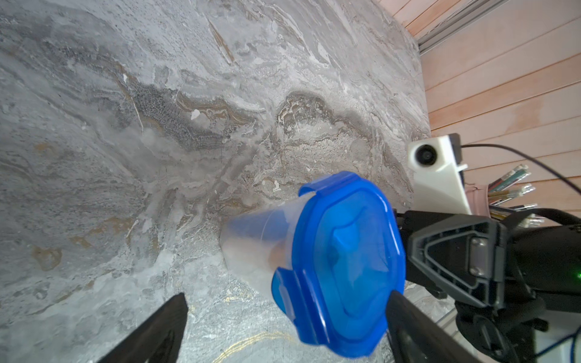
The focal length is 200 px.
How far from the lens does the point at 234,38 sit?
250mm

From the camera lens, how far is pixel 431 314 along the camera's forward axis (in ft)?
1.379

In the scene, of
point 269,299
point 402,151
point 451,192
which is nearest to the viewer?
point 451,192

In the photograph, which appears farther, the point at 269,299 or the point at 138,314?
the point at 269,299

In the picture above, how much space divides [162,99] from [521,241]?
0.328m

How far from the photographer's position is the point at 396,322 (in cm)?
8.5

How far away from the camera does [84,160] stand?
0.160 m

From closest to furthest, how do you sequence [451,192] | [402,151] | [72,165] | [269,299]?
1. [72,165]
2. [451,192]
3. [269,299]
4. [402,151]

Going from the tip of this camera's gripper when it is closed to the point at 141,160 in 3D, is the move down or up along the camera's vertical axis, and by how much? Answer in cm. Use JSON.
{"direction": "up", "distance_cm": 7.1}

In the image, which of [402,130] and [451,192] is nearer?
[451,192]

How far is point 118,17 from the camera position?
0.608 feet

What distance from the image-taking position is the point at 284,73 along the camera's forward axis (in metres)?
0.288

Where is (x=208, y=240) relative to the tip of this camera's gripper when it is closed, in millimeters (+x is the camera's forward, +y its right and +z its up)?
(107, -76, 0)

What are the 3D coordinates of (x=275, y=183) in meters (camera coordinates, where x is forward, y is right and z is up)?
(0.254, -0.012, 0.003)

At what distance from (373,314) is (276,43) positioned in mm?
314

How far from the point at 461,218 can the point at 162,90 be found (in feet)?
0.940

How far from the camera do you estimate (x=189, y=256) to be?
0.626 ft

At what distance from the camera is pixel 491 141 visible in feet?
1.683

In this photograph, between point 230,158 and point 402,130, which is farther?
point 402,130

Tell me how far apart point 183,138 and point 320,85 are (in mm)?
227

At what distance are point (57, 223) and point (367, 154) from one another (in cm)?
39.7

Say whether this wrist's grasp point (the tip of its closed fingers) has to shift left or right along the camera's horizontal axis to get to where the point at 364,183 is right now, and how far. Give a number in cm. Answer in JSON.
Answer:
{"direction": "right", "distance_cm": 4.6}

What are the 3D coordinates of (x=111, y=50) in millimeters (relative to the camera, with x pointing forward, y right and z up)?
(179, -153, 112)

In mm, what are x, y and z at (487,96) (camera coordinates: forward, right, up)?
(518, 516, 215)

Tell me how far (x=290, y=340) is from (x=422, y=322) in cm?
21.1

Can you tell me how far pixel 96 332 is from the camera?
150 millimetres

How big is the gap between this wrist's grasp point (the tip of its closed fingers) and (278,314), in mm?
163
